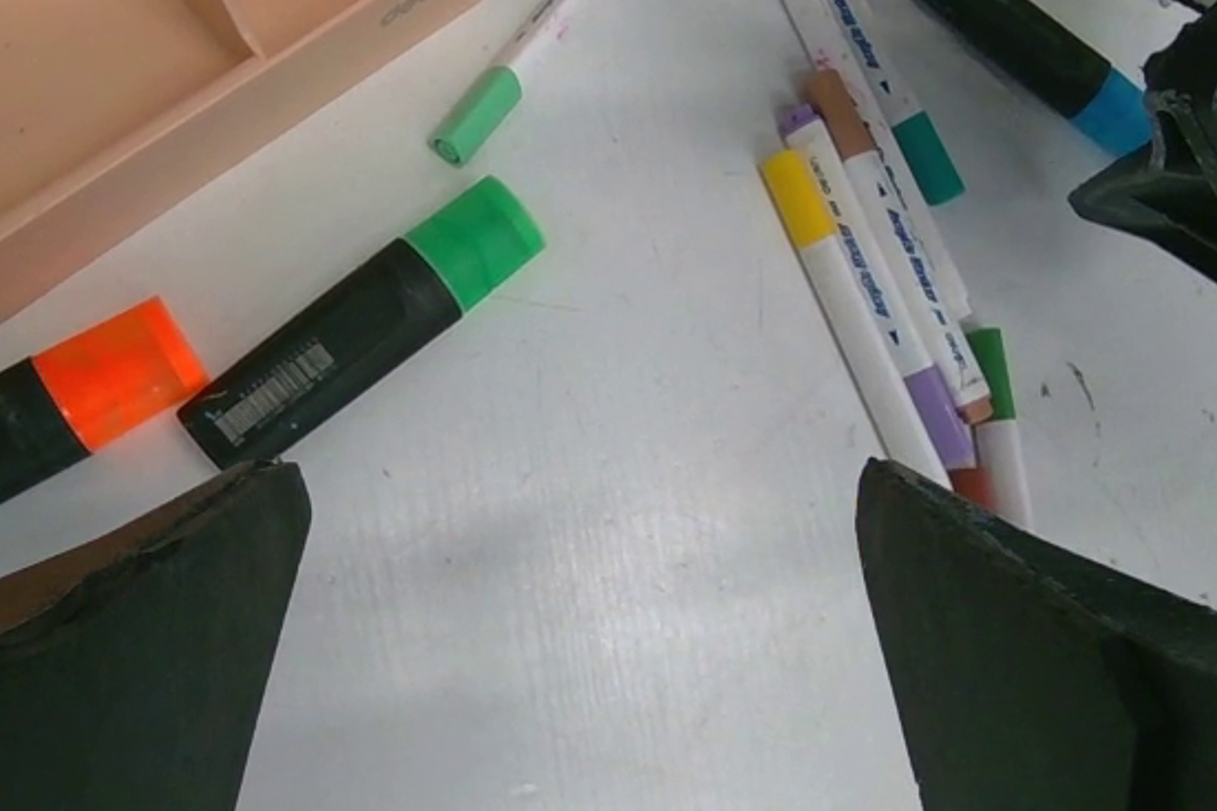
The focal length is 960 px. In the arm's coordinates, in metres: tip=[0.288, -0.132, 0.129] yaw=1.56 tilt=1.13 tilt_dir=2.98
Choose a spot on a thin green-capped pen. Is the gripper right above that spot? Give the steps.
Thin green-capped pen: at (553, 14)
Going straight down, the gripper lands at: (445, 529)
Error right in the picture ~ 0.024 m
Error up in the picture ~ 0.153 m
Picture right, in the arm's axes = (cos(yaw), sin(yaw)) = (cos(1.56), sin(1.56)) = (0.011, 1.000)
Picture up, in the arm's axes = (-sin(yaw), cos(yaw)) = (-1.000, 0.011)
Move = error right * picture right + error up * picture up = 0.024 * (0.011, 1.000) + 0.153 * (-1.000, 0.011) = (-0.153, 0.026) m
Goal = tip + move = (0.288, -0.132) + (-0.153, 0.026) = (0.135, -0.106) m
Distance to move = sqrt((-0.153)**2 + 0.026**2) = 0.155 m
Lined up (within 0.02 m)? 0.155 >= 0.02, so no
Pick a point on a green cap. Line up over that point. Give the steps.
Green cap: at (475, 244)
Going straight down, the gripper lands at: (445, 529)
Error right in the picture ~ 0.002 m
Error up in the picture ~ 0.076 m
Picture right, in the arm's axes = (cos(yaw), sin(yaw)) = (cos(1.56), sin(1.56)) = (0.011, 1.000)
Picture up, in the arm's axes = (-sin(yaw), cos(yaw)) = (-1.000, 0.011)
Move = error right * picture right + error up * picture up = 0.002 * (0.011, 1.000) + 0.076 * (-1.000, 0.011) = (-0.076, 0.003) m
Goal = tip + move = (0.288, -0.132) + (-0.076, 0.003) = (0.212, -0.129) m
Distance to move = sqrt((-0.076)**2 + 0.003**2) = 0.076 m
Lined up before moving (within 0.02 m)? 0.076 >= 0.02, so no
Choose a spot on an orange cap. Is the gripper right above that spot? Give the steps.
Orange cap: at (122, 376)
Going straight down, the gripper lands at: (445, 529)
Error right in the picture ~ -0.081 m
Error up in the picture ~ 0.033 m
Picture right, in the arm's axes = (cos(yaw), sin(yaw)) = (cos(1.56), sin(1.56)) = (0.011, 1.000)
Picture up, in the arm's axes = (-sin(yaw), cos(yaw)) = (-1.000, 0.011)
Move = error right * picture right + error up * picture up = -0.081 * (0.011, 1.000) + 0.033 * (-1.000, 0.011) = (-0.034, -0.081) m
Goal = tip + move = (0.288, -0.132) + (-0.034, -0.081) = (0.254, -0.213) m
Distance to move = sqrt((-0.034)**2 + (-0.081)**2) = 0.088 m
Lined up (within 0.02 m)? 0.088 >= 0.02, so no
